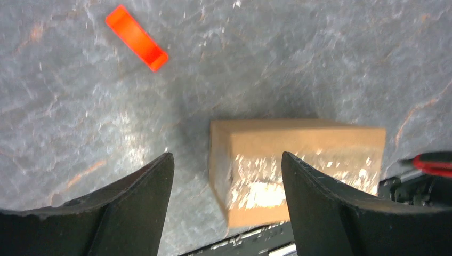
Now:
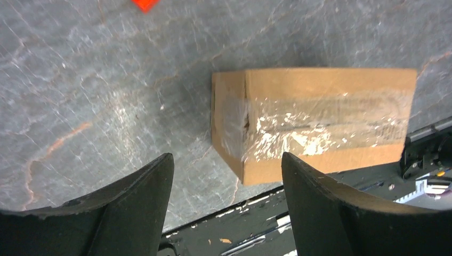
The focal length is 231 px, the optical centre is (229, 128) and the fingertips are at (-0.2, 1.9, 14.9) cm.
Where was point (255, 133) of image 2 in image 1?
[237, 185]
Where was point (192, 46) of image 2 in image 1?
[194, 98]
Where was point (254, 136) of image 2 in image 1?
[236, 188]
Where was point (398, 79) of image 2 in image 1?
[367, 138]
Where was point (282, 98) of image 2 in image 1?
[262, 155]
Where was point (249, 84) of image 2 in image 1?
[234, 144]
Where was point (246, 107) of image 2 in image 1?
[231, 164]
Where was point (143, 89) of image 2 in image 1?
[150, 134]
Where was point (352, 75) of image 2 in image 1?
[325, 135]
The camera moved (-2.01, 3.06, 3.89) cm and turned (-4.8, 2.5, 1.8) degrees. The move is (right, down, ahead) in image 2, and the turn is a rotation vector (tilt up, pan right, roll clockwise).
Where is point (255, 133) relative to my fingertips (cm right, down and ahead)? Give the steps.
In image 1: (237, 185)
Lens distortion: small
Without the rotation = (237, 185) rotated by (4.8, -2.5, -1.8) degrees = (228, 165)
Shift in y = 165 − 133 = 32 px
Pixels from centre = 165 − 128 = 37 px
Depth = (focal length × move down − pixels from centre × move ahead) ÷ shift = (231 × 3.06 − 37 × 3.89) ÷ 32 = (706.86 − 143.93) ÷ 32 = 562.93 ÷ 32 = 17.6 cm
Right of the camera = (x − centre x) × depth ÷ focal length = (255 − 229) × 17.6 ÷ 231 = 2.0 cm
Down from the camera = (y − centre y) × depth ÷ focal length = (133 − 128) × 17.6 ÷ 231 = 0.4 cm
Offset = (right, down, depth) − fingertips = (2.0, 0.4, 17.6) − (-0.2, 1.9, 14.9) = (2.2, -1.5, 2.7) cm
Between the fingers? no
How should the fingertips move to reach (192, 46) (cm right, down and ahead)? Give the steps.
In image 1: (194, 98)
Lens distortion: small
Without the rotation = (194, 98) rotated by (4.8, -2.5, -1.8) degrees = (182, 79)
Shift in y = 79 − 46 = 33 px
Pixels from centre = 79 − 128 = -49 px
Depth = (focal length × move down − pixels from centre × move ahead) ÷ shift = (231 × 3.06 − (-49) × 3.89) ÷ 33 = (706.86 − (-190.61)) ÷ 33 = 897.47 ÷ 33 = 27.2 cm
Right of the camera = (x − centre x) × depth ÷ focal length = (192 − 229) × 27.2 ÷ 231 = -4.4 cm
Down from the camera = (y − centre y) × depth ÷ focal length = (46 − 128) × 27.2 ÷ 231 = -9.7 cm
Offset = (right, down, depth) − fingertips = (-4.4, -9.7, 27.2) − (-0.2, 1.9, 14.9) = (-4.2, -11.6, 12.3) cm
Between the fingers? no
